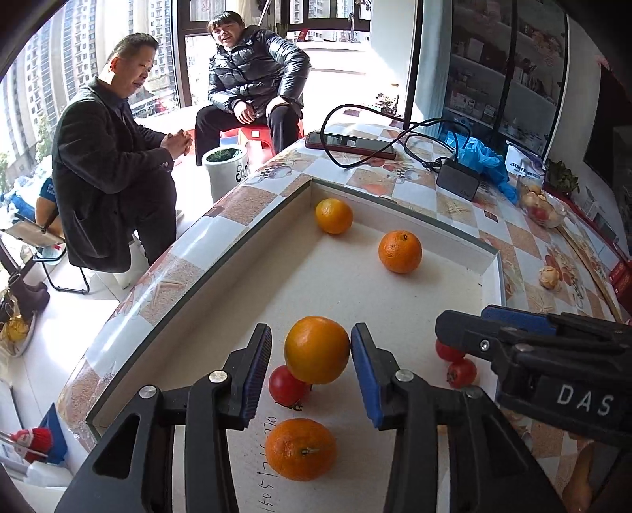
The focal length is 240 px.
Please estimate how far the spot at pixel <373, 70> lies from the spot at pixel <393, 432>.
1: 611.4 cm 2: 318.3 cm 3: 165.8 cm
3
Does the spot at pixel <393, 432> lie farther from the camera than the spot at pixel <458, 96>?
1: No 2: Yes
1
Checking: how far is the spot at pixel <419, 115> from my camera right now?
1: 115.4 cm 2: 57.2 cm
1
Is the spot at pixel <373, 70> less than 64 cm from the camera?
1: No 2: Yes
1
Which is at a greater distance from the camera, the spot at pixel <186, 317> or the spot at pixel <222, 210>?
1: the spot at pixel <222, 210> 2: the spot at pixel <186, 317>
1
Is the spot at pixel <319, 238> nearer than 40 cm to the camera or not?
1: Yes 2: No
1
